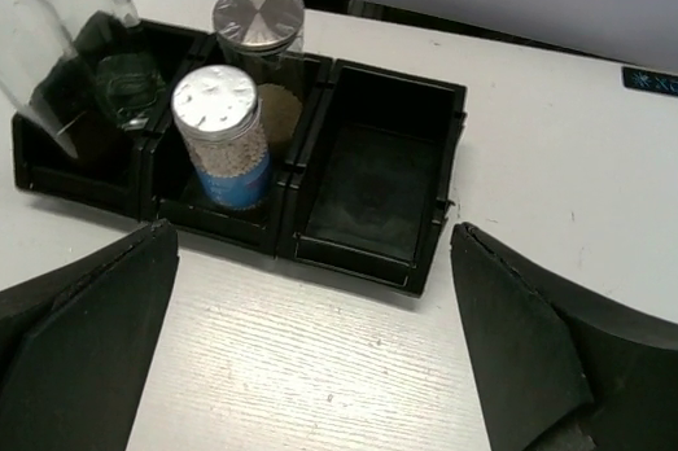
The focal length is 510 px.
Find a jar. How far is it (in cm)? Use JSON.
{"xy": [214, 104], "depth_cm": 33.6}
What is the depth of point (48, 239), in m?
0.447
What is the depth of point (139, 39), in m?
0.455
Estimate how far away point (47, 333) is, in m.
0.083
